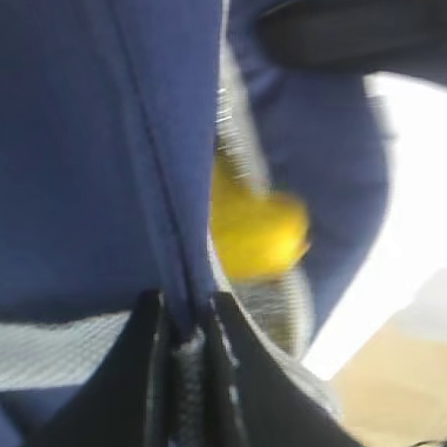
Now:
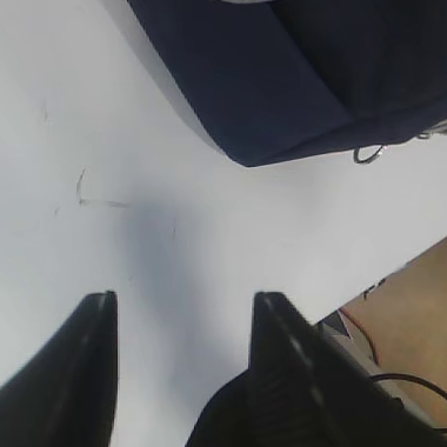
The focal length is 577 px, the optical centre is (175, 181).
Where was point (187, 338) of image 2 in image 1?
out of view
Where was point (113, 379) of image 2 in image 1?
on the gripper
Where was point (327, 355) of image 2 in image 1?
on the gripper
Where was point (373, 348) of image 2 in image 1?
hidden
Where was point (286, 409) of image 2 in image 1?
on the gripper
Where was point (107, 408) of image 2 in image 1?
on the gripper
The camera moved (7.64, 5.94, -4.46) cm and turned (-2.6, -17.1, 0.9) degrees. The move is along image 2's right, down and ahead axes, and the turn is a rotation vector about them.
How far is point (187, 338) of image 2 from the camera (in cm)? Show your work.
In image 1: out of view, so can't triangulate
Depth ≈ 37.4 cm
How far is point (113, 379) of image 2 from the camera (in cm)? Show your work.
In image 1: it moves with the camera, so can't triangulate
Depth ≈ 11.2 cm
